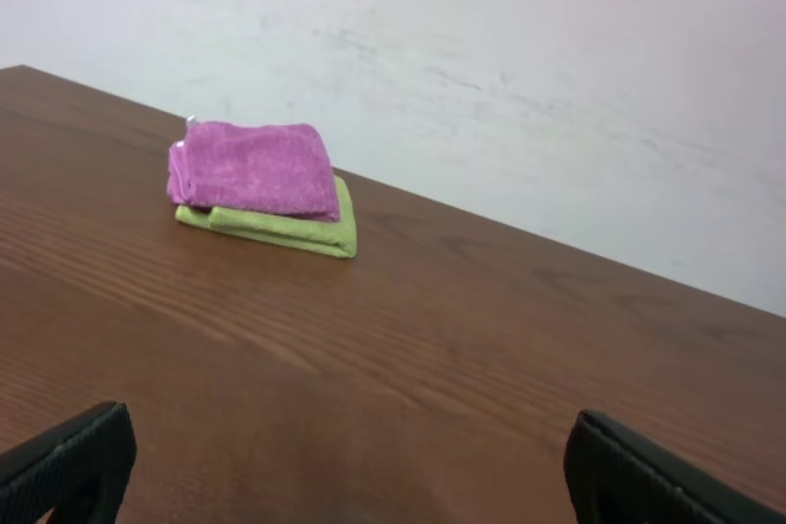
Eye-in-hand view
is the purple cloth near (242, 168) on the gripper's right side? no
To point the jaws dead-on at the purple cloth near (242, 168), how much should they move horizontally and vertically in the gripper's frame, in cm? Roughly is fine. 10 cm left / 4 cm down
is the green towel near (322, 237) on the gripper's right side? no
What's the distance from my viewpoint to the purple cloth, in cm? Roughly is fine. 44 cm
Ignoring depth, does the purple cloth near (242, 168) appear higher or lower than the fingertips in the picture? higher
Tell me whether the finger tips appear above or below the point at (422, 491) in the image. above
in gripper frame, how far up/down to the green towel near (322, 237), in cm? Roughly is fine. 10 cm down
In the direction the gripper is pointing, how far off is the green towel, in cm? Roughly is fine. 34 cm
